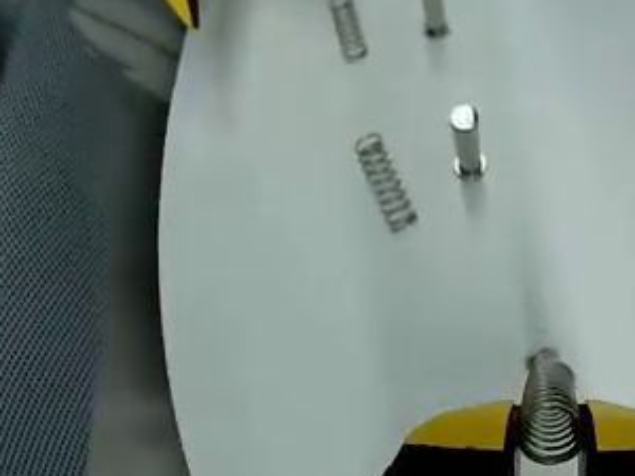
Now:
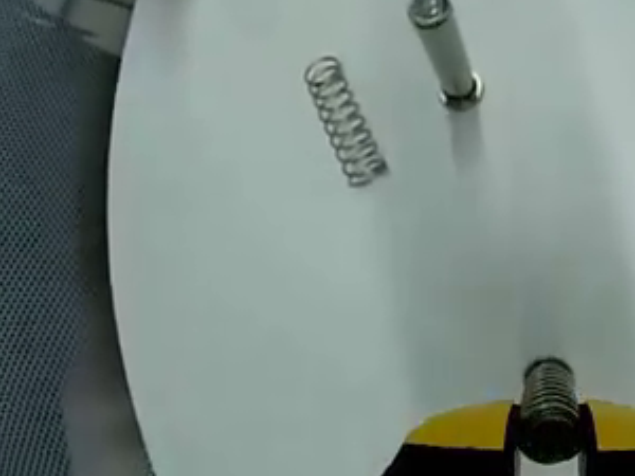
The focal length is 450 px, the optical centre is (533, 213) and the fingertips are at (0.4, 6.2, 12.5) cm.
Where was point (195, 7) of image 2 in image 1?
[243, 70]
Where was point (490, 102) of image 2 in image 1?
[491, 176]
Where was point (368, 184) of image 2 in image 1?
[400, 230]
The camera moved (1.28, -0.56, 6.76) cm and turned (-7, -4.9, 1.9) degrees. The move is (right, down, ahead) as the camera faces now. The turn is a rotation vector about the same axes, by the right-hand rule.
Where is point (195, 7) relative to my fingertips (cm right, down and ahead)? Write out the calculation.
In image 1: (243, 70)
Lens distortion: too large to triangulate
Depth ≈ 17.2 cm
Right of the camera ≈ -18.2 cm
Down from the camera ≈ -11.1 cm
Offset = (right, down, depth) - fingertips = (-18.2, -11.1, 17.2) - (0.4, 6.2, 12.5) = (-18.6, -17.3, 4.7) cm
Between the fingers? no
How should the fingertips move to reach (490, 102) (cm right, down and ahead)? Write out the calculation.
In image 1: (491, 176)
Lens distortion: small
Corrected for the turn = (491, 176) rotated by (7, 4.9, -1.9) degrees = (527, 121)
Shift in x = 527 - 490 = 37 px
Pixels from centre = 527 - 533 = -6 px
Depth = (focal length · move right - pixels from centre · move ahead) / shift = (450 · 1.28 - (-6) · 6.76) / 37 = (576 - (-40.56)) / 37 = 616.56 / 37 = 16.7 cm
Right of the camera = (x - centre x) · depth / focal length = (490 - 533) · 16.7 / 450 = -1.6 cm
Down from the camera = (y - centre y) · depth / focal length = (102 - 213) · 16.7 / 450 = -4.1 cm
Offset = (right, down, depth) - fingertips = (-1.6, -4.1, 16.7) - (0.4, 6.2, 12.5) = (-2.0, -10.3, 4.2) cm
Between the fingers? no
